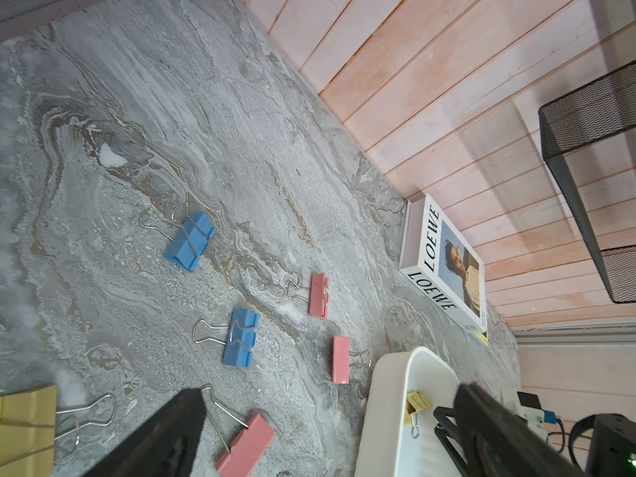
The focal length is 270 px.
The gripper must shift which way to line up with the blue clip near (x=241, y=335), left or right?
Left.

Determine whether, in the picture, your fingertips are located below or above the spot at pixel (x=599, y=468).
Above.

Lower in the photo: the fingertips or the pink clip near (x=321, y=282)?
The fingertips.

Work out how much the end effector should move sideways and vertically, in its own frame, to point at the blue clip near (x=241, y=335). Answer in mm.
Left by 83 millimetres, then down by 100 millimetres.

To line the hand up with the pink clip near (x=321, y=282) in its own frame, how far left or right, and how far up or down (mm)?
Left by 10 millimetres, then down by 105 millimetres.

